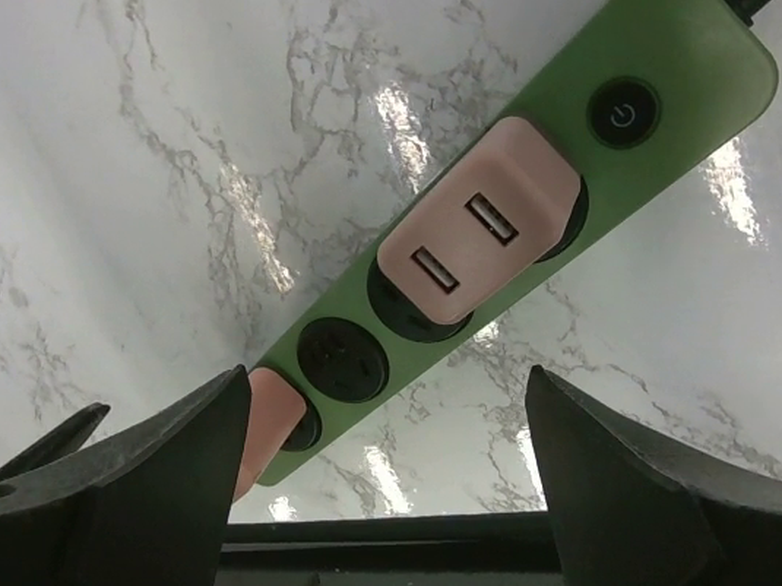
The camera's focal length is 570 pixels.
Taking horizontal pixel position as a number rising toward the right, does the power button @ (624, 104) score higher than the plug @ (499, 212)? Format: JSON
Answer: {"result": "yes"}
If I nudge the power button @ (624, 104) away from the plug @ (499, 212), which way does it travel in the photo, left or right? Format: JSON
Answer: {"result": "right"}
